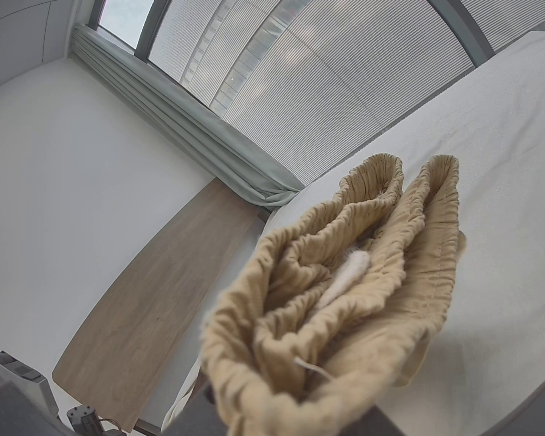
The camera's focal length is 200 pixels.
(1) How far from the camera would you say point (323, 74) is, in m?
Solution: The camera is 0.898 m from point (323, 74).
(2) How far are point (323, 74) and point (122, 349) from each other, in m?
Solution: 1.607 m
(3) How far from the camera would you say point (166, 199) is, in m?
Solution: 1.080 m, roughly.
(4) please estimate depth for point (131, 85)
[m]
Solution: Somewhere near 1.040 m.
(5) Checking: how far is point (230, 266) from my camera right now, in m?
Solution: 1.061 m or so.
